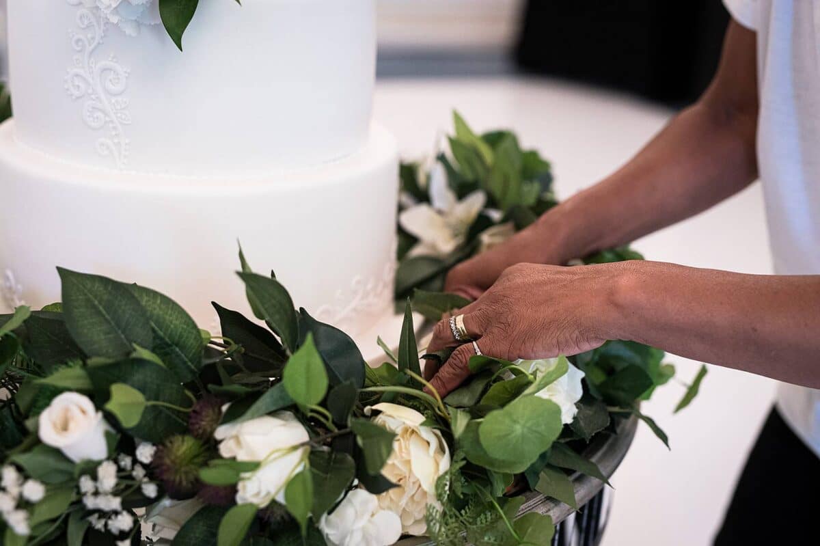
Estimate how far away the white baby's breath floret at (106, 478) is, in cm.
66.0
